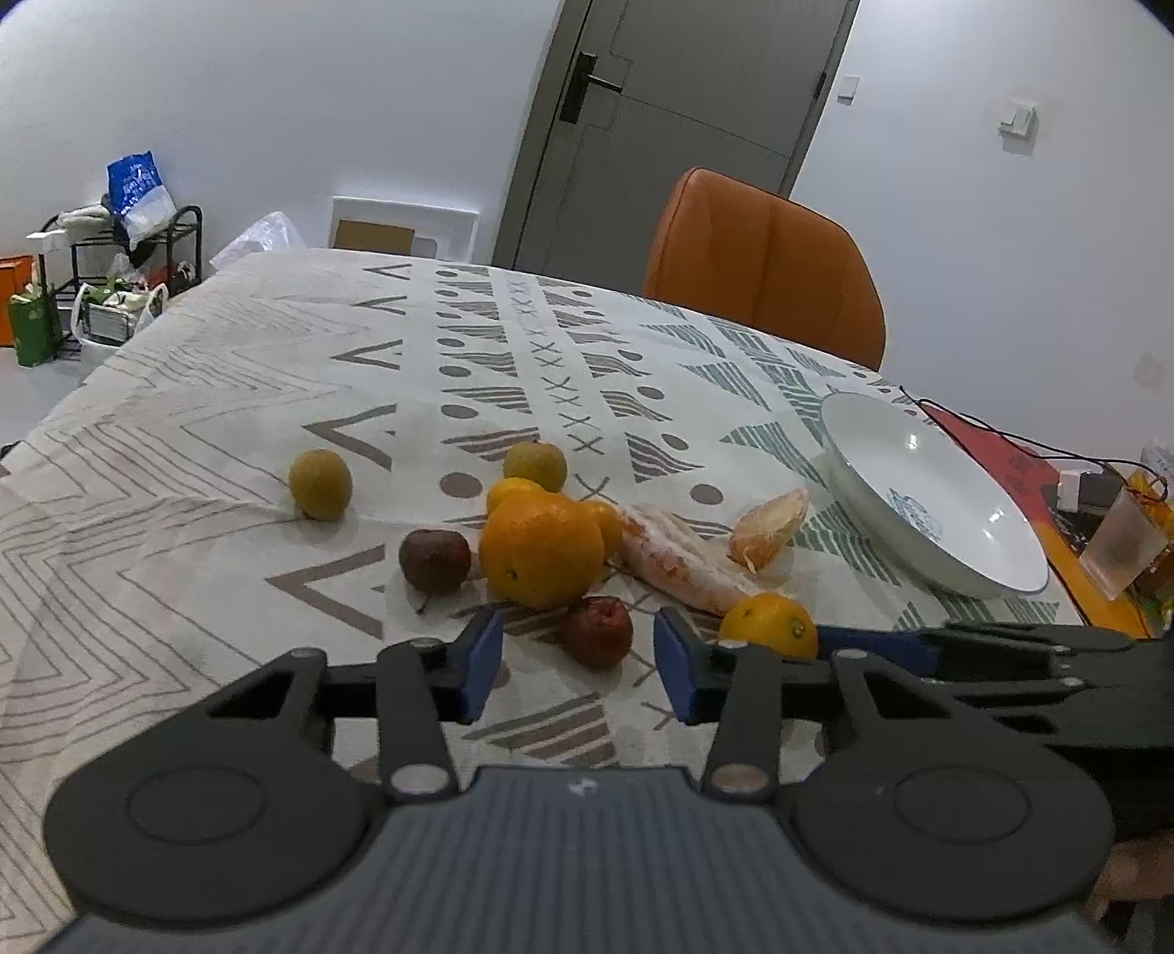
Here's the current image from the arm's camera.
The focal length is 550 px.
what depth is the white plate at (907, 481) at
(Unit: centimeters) approx. 37.3 centimeters
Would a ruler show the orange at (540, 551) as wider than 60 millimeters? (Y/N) N
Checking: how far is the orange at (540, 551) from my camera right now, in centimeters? approx. 18.1 centimeters
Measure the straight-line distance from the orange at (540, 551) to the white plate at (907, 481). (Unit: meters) approx. 0.330 meters
